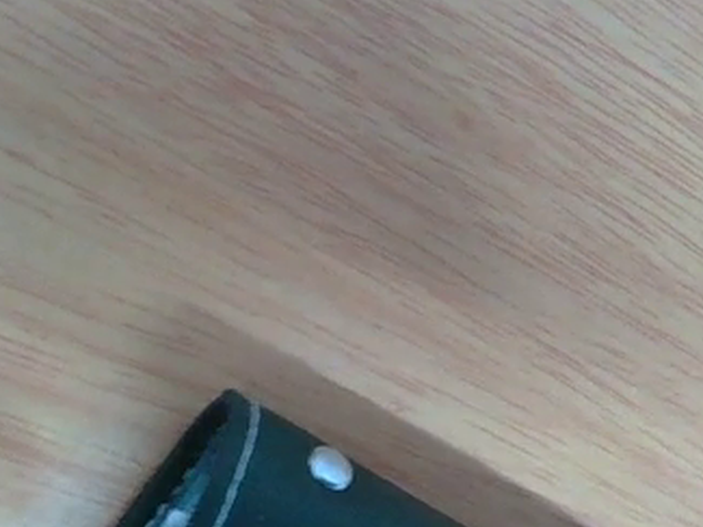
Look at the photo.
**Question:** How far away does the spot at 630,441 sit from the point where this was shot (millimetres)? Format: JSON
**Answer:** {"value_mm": 144}

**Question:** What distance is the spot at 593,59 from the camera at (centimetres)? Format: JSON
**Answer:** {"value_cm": 13.5}

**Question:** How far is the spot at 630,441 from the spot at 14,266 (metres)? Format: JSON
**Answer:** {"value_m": 0.103}

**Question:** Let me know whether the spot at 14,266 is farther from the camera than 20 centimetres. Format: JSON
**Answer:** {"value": false}

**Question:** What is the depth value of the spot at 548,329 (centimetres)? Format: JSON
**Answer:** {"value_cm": 13.8}

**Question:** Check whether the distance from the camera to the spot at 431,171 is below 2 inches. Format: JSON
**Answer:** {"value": false}

